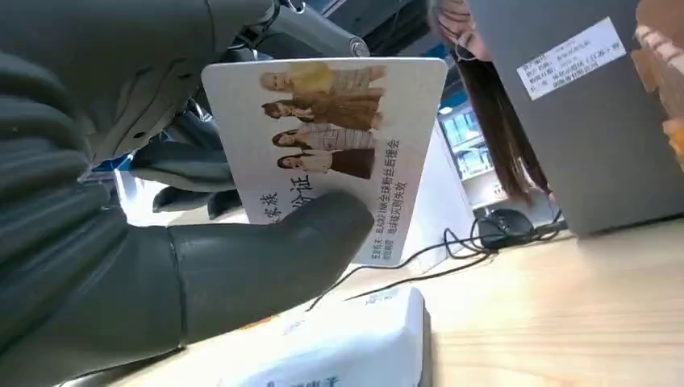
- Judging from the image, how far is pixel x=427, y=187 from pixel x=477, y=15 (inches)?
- ~9.0 inches.
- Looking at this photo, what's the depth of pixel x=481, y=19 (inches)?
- ~11.0 inches.
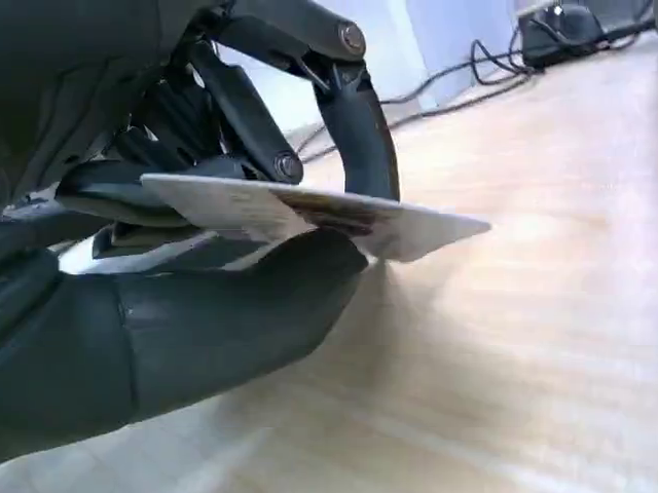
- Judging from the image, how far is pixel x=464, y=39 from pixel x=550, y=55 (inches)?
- ~3.9 inches.
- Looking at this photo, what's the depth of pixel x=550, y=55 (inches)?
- ~12.8 inches.
